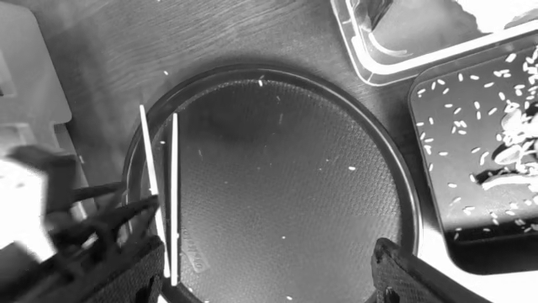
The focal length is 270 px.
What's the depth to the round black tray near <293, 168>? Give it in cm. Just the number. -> 30.8
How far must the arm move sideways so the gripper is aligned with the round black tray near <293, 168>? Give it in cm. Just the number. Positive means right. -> 2.9
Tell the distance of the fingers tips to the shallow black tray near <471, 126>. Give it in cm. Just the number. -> 25.4
